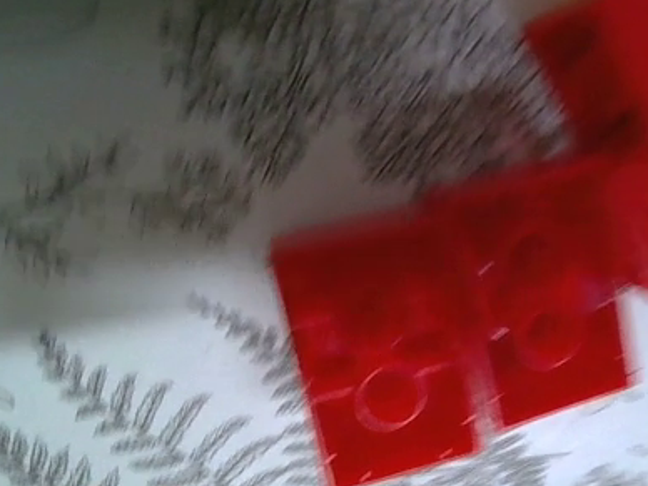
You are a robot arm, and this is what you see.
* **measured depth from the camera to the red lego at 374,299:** 11.8 centimeters
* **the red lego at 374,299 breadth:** 3.2 centimeters
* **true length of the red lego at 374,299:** 4.8 centimeters
